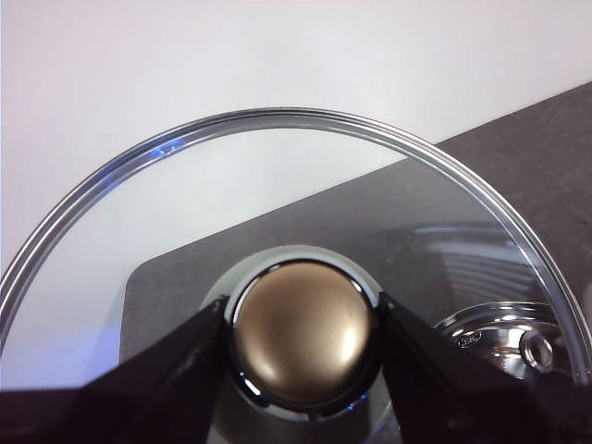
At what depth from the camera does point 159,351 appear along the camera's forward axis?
0.095 meters

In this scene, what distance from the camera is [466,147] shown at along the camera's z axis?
0.846 m

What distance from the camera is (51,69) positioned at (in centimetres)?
63.0

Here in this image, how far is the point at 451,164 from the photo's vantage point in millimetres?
188

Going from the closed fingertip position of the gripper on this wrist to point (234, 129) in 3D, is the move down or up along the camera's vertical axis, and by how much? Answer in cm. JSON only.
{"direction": "up", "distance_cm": 6.8}

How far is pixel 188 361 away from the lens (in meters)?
0.092

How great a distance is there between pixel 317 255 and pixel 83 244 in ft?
2.510

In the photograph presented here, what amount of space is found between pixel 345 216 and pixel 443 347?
2.075 feet

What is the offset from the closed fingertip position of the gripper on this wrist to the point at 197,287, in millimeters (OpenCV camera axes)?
(-185, 87, 605)

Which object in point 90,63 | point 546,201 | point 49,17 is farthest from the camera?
point 546,201

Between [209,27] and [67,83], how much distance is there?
23.3 cm

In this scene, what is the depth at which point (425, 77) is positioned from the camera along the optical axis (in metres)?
0.771

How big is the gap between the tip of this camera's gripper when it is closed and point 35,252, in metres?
0.100

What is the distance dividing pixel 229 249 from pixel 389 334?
0.676m

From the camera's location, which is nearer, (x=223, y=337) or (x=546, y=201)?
(x=223, y=337)

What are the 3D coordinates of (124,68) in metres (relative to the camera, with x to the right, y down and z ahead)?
(-0.274, -0.236, 0.649)

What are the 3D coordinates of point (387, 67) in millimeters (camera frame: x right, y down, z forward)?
(148, -273, 743)

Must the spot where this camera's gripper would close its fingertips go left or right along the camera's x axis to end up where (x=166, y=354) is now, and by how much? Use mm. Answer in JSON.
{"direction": "left", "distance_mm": 30}

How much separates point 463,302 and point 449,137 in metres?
0.437

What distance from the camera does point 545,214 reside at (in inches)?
27.21

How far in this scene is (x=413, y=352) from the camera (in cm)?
9.6

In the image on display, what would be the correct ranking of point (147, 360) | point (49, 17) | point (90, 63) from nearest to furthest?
point (147, 360) → point (49, 17) → point (90, 63)

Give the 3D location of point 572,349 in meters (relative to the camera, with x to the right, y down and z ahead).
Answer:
(0.110, 0.052, 0.172)

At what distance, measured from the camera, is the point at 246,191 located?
2.632 feet

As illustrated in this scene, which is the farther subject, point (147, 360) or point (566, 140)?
point (566, 140)

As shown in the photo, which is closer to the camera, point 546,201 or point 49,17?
point 49,17

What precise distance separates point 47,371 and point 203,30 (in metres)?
0.657
